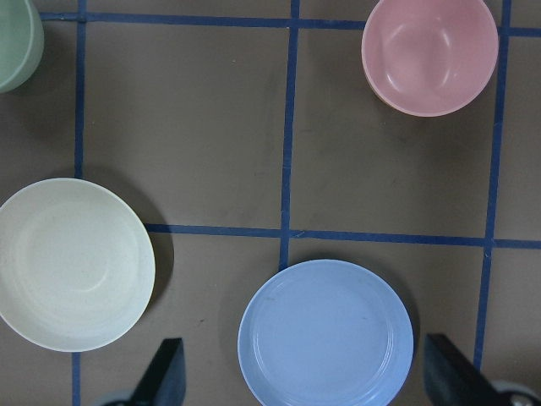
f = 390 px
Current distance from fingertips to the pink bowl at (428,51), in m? 0.388 m.
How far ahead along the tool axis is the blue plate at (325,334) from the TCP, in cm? 29.8 cm.
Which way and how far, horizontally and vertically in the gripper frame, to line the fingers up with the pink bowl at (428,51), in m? 0.161 m right; 0.201 m up.
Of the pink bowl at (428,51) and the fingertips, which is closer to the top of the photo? The pink bowl at (428,51).
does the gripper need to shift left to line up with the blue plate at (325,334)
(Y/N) N.
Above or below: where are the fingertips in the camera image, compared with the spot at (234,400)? Above.
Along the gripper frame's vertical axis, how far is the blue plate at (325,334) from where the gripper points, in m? 0.127 m down.
